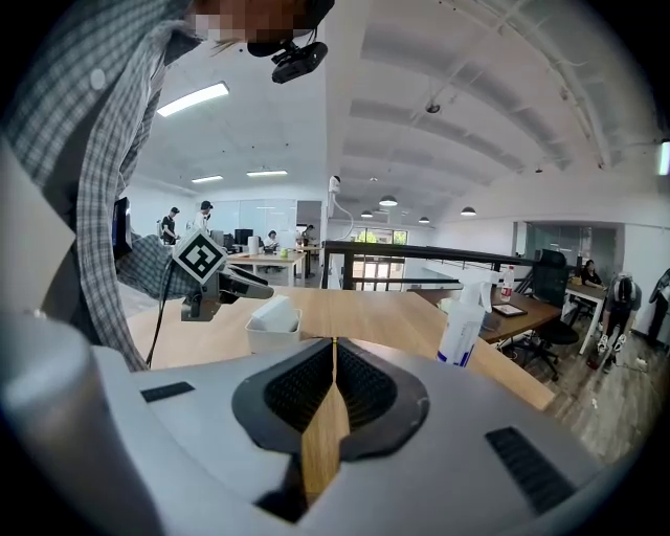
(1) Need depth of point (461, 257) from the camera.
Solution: It's roughly 3.4 feet from the lens.
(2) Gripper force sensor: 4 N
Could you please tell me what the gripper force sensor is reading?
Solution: The gripper force sensor reads 4 N.
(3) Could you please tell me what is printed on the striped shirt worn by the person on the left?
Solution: The shirt is checked, not striped.
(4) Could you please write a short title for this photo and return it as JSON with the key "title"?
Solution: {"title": "Gripper's View of a Desk in a Bright Office"}
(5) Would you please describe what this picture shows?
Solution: A fisheye view over a grey gripper shows a wooden desk with a white spray bottle and a small white container, a person in a checked shirt close by on the left, and a bright open-plan office with other people in the background.
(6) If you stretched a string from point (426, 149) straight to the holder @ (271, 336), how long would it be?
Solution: 16.6 feet or so.
